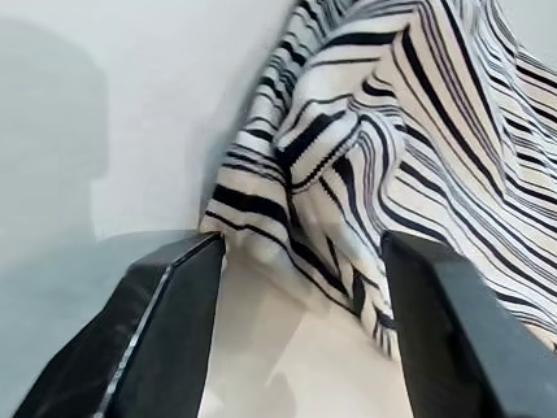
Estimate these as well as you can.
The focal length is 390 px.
Give me the depth of the surface at (352, 191). Give it in centimeters.
=> roughly 10.9 cm
How far away from the viewer does the surface at (249, 64) sit? Give it in centimeters.
=> roughly 12.0 cm
Does the surface at (291, 125) fall at a range of less than 6 cm from the camera? (Y/N)
=> N
